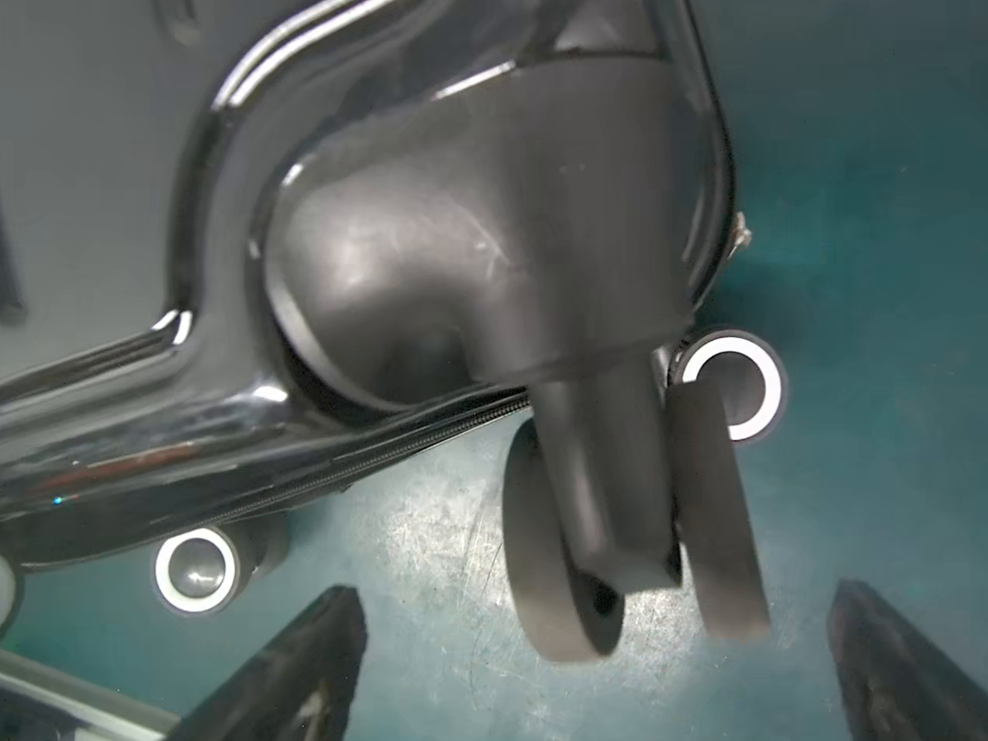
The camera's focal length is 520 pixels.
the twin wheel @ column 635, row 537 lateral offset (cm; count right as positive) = +1.1
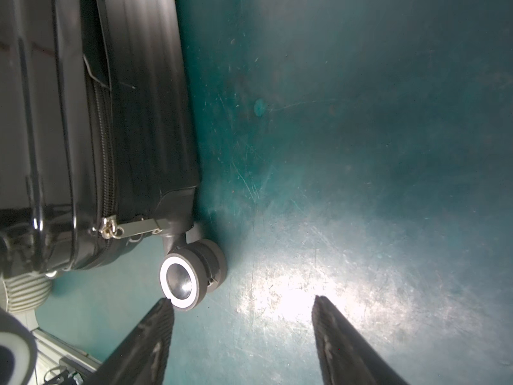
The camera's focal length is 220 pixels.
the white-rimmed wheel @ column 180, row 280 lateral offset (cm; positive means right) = -5.3
